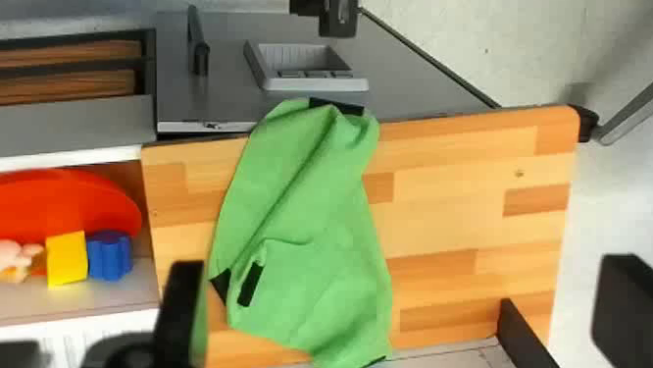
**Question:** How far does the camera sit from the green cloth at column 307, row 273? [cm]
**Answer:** Around 65.2 centimeters.

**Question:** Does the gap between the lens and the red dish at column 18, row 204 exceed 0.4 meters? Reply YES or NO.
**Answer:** YES.

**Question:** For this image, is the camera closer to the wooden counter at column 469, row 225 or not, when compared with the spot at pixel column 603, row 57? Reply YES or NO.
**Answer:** YES.

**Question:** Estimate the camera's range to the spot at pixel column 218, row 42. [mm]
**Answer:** Looks like 868 millimeters.

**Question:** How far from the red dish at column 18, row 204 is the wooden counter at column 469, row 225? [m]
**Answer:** Approximately 0.417 meters.

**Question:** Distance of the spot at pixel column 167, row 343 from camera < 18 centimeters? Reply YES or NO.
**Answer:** YES.

